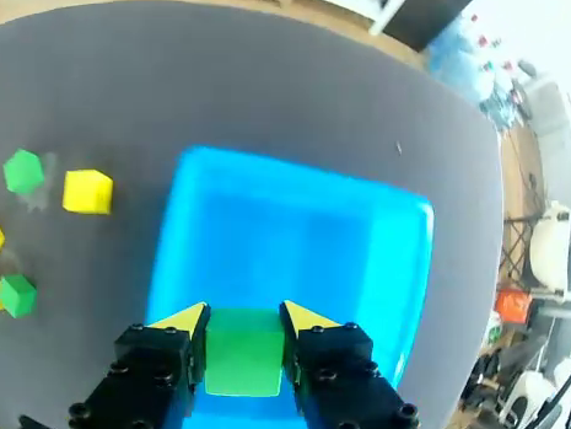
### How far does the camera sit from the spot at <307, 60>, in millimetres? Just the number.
232

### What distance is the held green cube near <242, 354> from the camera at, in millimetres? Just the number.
91

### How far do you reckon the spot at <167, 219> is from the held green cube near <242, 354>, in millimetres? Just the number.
79

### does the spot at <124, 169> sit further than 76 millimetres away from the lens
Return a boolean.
true

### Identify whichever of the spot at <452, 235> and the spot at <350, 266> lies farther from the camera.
spot at <452, 235>

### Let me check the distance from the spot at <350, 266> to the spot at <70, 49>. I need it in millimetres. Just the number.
385

